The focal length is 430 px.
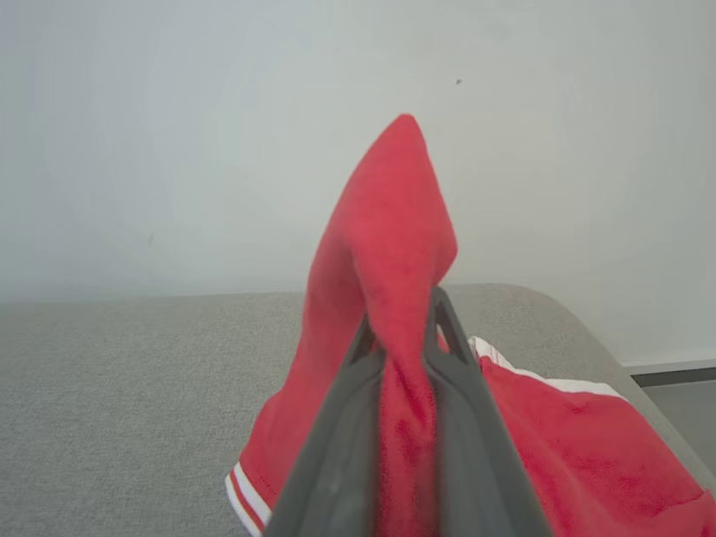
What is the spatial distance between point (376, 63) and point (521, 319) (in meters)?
0.331

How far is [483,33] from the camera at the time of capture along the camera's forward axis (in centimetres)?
47.3

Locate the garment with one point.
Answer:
(388, 221)

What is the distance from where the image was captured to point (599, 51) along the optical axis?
474 millimetres

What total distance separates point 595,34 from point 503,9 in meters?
0.116

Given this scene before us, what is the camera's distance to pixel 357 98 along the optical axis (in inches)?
20.09

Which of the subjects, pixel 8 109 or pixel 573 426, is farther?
pixel 8 109

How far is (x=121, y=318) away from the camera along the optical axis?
1.367 feet

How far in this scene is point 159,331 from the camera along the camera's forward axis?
1.287 feet

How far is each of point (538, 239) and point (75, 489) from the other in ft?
1.832

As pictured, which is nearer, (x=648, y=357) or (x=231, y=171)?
(x=231, y=171)

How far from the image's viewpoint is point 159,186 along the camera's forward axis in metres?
0.559

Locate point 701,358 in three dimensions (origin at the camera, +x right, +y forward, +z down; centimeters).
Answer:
(63.2, 68.2, 16.5)

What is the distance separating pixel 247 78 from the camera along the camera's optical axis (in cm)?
50.3

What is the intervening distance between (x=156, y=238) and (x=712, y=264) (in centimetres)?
82.0

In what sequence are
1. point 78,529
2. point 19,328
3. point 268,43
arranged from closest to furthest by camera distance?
point 78,529 < point 19,328 < point 268,43

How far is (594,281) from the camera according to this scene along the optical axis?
61.1 centimetres

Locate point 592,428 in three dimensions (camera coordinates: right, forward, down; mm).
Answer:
(153, 253, 105)
